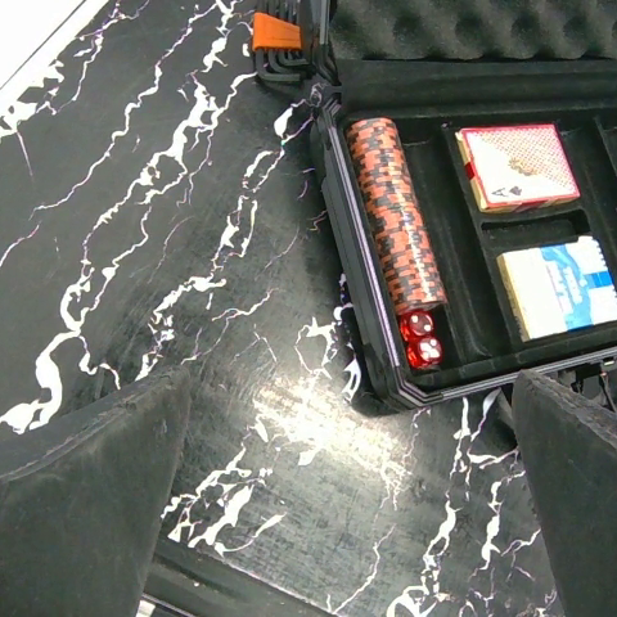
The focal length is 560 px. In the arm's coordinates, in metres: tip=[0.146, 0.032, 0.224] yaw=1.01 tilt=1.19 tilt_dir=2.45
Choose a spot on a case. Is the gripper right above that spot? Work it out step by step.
Case: at (445, 64)
Going straight down, the gripper lands at: (244, 437)
Error right in the picture ~ 0.118 m
Error up in the picture ~ 0.257 m
Picture right, in the arm's axes = (cos(yaw), sin(yaw)) = (cos(1.01), sin(1.01)) = (0.532, 0.847)
Picture up, in the arm's axes = (-sin(yaw), cos(yaw)) = (-0.847, 0.532)
Move = error right * picture right + error up * picture up = 0.118 * (0.532, 0.847) + 0.257 * (-0.847, 0.532) = (-0.155, 0.237) m
Goal = tip + move = (0.146, 0.032) + (-0.155, 0.237) = (-0.009, 0.269) m
Distance to move = sqrt((-0.155)**2 + 0.237**2) = 0.283 m
Lined up (within 0.02 m)? 0.283 >= 0.02, so no
